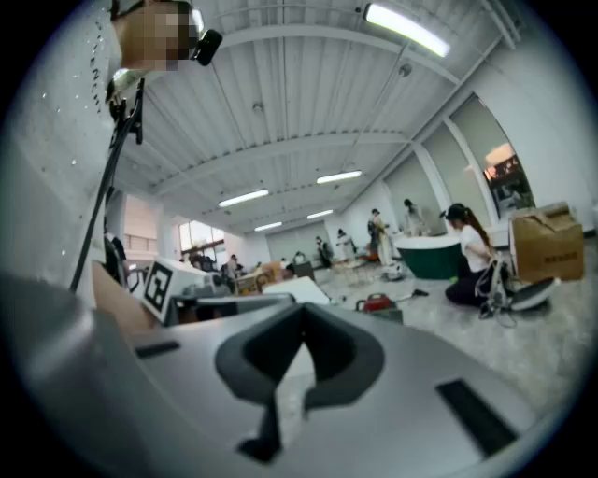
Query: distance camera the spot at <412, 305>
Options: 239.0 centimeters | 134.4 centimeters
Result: 134.4 centimeters
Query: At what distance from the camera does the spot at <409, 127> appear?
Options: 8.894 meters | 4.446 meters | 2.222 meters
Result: 2.222 meters
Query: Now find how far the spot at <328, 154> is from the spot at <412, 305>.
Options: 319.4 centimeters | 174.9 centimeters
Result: 319.4 centimeters
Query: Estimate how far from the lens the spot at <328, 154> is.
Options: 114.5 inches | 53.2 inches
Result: 114.5 inches
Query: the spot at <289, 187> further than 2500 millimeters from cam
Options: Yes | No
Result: Yes
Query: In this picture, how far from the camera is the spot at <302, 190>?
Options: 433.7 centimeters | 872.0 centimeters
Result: 433.7 centimeters
